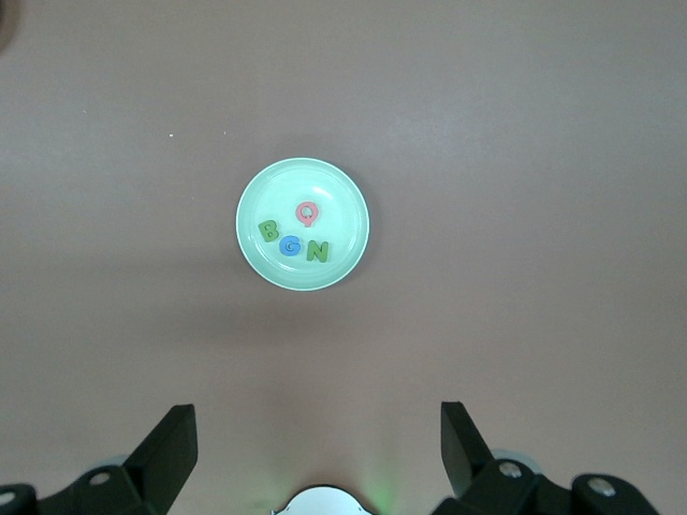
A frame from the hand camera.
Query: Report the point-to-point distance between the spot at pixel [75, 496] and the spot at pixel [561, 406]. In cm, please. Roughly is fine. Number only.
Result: 75
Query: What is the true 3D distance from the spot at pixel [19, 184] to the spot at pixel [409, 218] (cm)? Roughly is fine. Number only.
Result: 60
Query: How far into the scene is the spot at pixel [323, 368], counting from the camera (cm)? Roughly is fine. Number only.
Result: 68
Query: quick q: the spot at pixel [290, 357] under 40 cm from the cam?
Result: no
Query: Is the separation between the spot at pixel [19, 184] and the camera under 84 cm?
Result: yes
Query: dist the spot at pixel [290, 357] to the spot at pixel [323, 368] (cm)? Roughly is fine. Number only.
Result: 6
